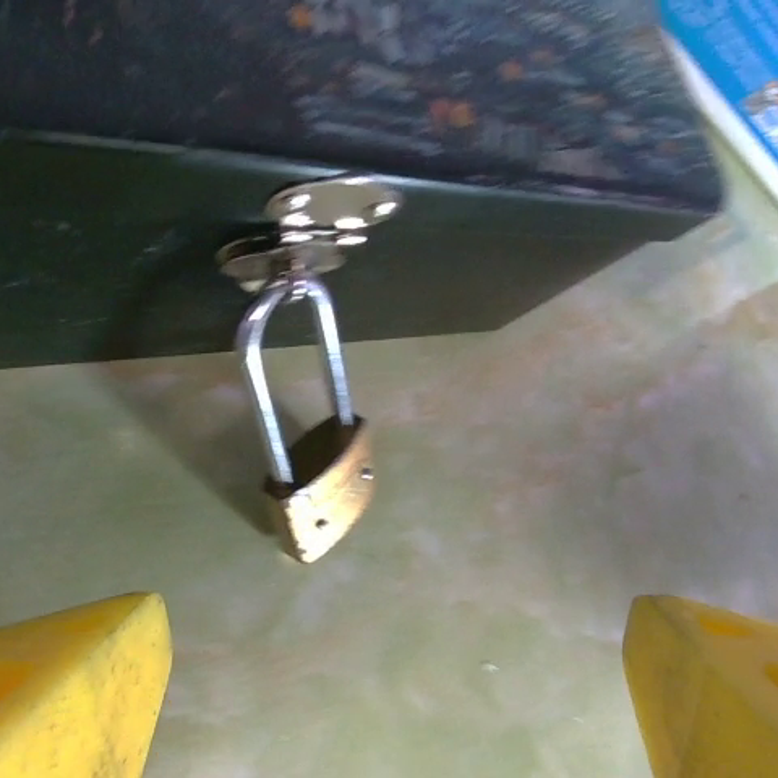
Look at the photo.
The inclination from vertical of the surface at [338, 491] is 48 degrees.
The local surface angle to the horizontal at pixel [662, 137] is 1 degree.
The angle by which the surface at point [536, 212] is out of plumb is 1 degree.
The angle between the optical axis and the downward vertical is 38 degrees.
